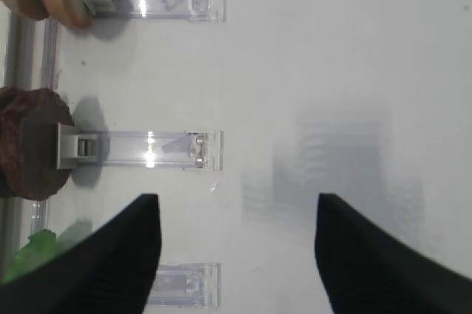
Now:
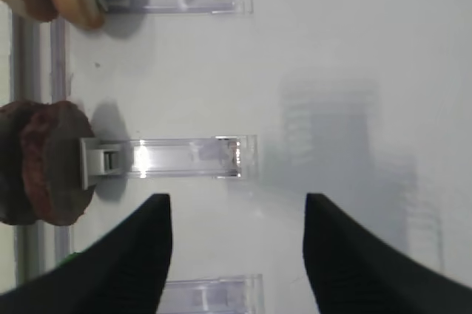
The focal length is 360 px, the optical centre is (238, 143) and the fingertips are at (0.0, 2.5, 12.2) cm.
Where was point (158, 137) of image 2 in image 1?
[134, 130]
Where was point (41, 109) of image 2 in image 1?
[25, 94]
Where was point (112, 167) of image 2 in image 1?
[87, 153]
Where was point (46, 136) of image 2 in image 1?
[24, 115]
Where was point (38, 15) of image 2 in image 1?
[30, 14]
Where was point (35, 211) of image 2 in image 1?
[8, 182]
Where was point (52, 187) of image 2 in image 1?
[25, 160]
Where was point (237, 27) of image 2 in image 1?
[211, 33]
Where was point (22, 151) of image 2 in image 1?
[2, 127]
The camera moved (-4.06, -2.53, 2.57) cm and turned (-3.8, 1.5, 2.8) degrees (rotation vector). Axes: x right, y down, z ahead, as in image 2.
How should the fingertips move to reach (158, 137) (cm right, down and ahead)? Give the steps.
In image 1: (134, 130)
Lens distortion: small
Corrected for the turn = (134, 130) rotated by (3.8, -1.5, -2.8) degrees = (122, 111)
Disparity in x = 122 - 158 = -36 px
Pixels from centre = 122 - 238 = -116 px
Depth = (focal length * move right - pixels from centre * move ahead) / disparity = (360 * (-4.06) - (-116) * 2.57) / (-36) = (-1461.6 - (-298.12)) / (-36) = -1163.48 / (-36) = 32.3 cm
Right of the camera = (x - centre x) * depth / focal length = (158 - 238) * 32.3 / 360 = -7.2 cm
Down from the camera = (y - centre y) * depth / focal length = (137 - 143) * 32.3 / 360 = -0.5 cm
From the fingertips = (right, down, depth) - fingertips = (-7.2, -0.5, 32.3) - (0.0, 2.5, 12.2) = (-7.2, -3.0, 20.1) cm
Between the fingers? no
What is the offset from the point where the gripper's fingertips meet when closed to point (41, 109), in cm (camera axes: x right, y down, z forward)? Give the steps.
In image 1: (25, 94)
Lens distortion: small
Corrected for the turn = (25, 94) rotated by (3.8, -1.5, -2.8) degrees = (7, 79)
Disparity in x = 7 - 41 = -34 px
Pixels from centre = 7 - 238 = -231 px
Depth = (focal length * move right - pixels from centre * move ahead) / disparity = (360 * (-4.06) - (-231) * 2.57) / (-34) = (-1461.6 - (-593.67)) / (-34) = -867.93 / (-34) = 25.5 cm
Right of the camera: about -13.8 cm
Down from the camera: about -2.3 cm
From the fingertips = (right, down, depth) - fingertips = (-13.8, -2.3, 25.5) - (0.0, 2.5, 12.2) = (-13.8, -4.8, 13.3) cm
Between the fingers? no
